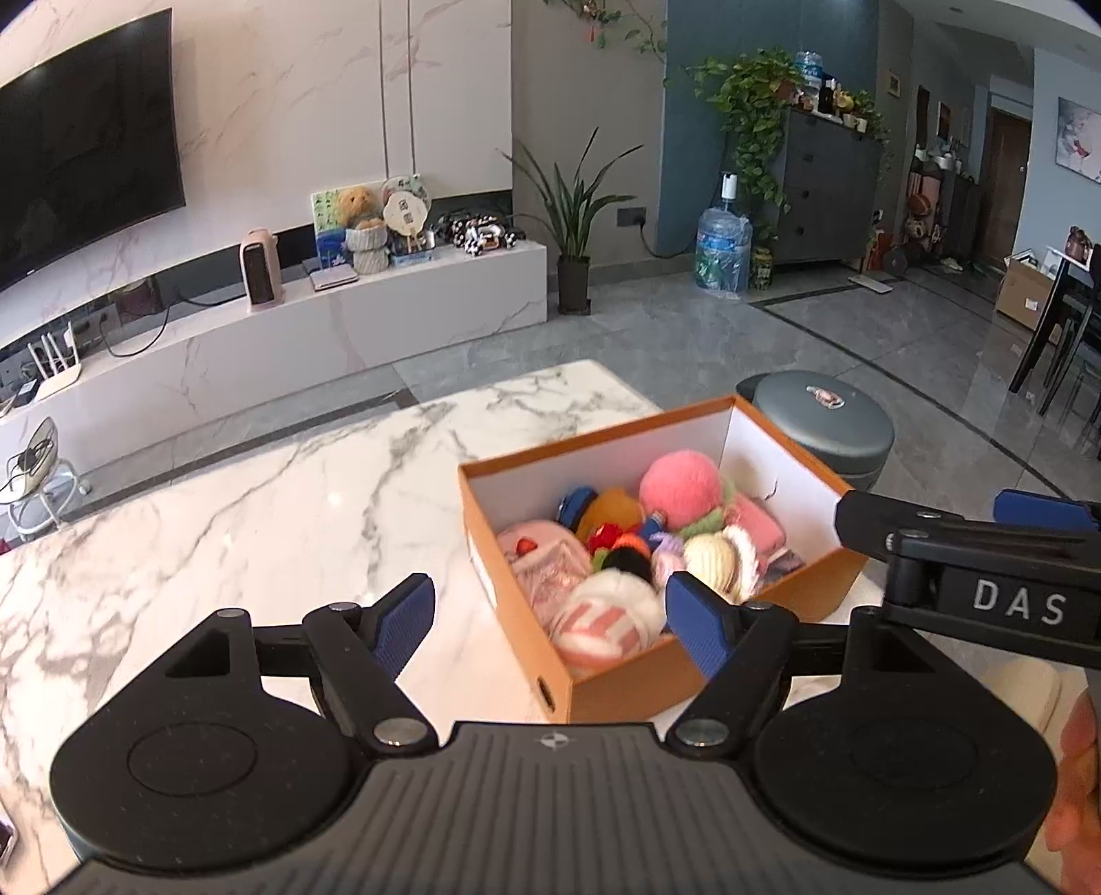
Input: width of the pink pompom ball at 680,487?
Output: 3.1 inches.
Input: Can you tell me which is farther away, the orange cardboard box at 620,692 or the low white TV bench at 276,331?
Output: The low white TV bench.
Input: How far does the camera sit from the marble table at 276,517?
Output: 20.4 inches.
